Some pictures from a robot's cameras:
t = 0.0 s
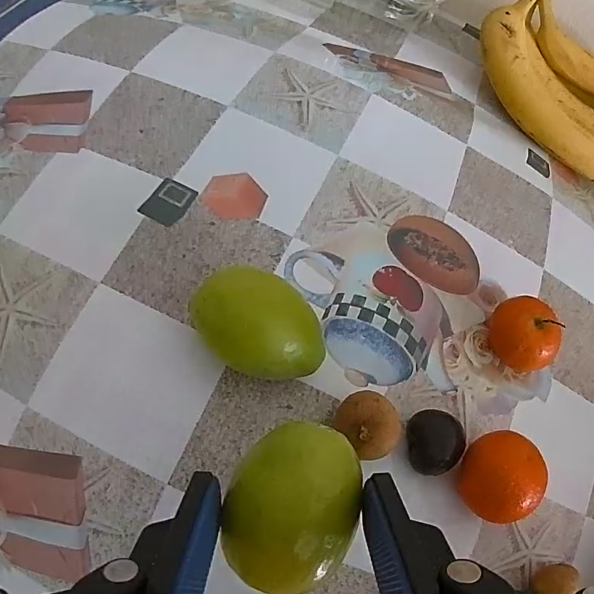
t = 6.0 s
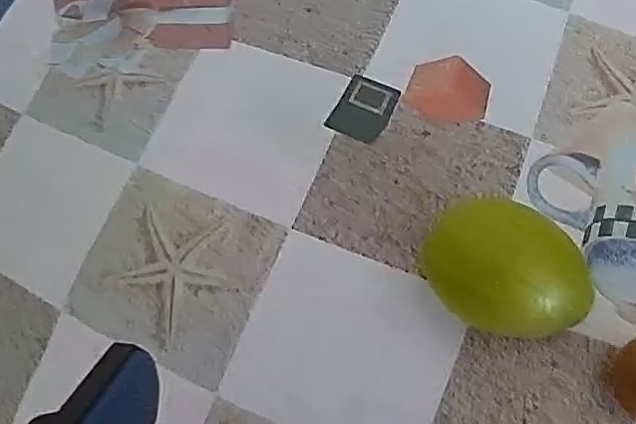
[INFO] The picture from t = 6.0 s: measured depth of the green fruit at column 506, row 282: 16.5 cm
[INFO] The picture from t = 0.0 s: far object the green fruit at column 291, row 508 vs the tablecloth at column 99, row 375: the tablecloth
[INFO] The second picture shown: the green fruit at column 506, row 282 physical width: 5.2 cm
